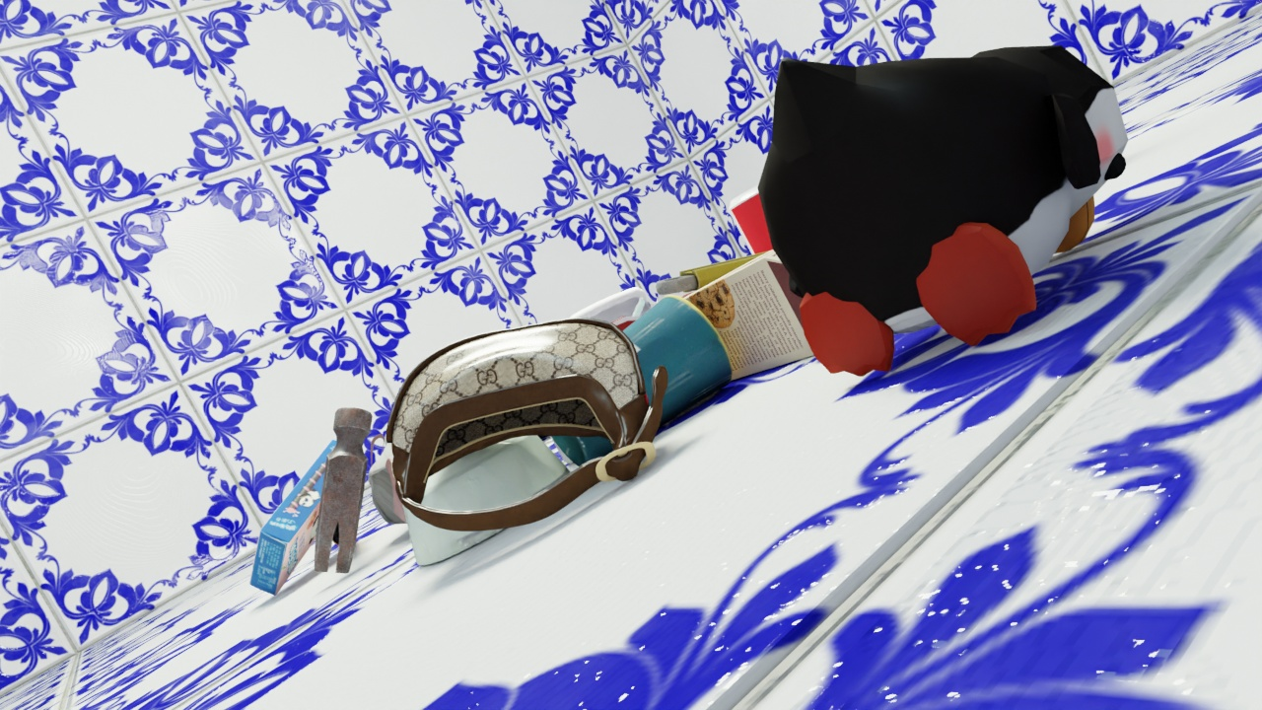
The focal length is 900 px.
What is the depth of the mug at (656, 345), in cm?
62.7
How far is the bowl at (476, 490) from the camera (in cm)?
60.7
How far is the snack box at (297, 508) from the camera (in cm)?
95.8
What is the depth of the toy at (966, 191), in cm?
42.9
